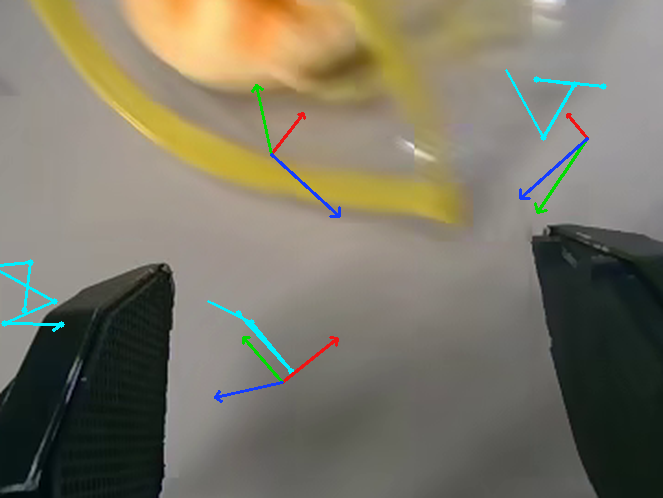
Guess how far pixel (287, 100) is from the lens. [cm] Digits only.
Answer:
18.5
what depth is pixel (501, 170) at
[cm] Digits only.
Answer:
16.1
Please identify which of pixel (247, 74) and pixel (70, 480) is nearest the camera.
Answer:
pixel (70, 480)
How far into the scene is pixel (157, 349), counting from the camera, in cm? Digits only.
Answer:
9.2
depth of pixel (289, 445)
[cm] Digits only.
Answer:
12.1
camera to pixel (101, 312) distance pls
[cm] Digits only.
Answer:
7.7
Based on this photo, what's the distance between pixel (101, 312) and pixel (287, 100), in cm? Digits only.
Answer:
11.8
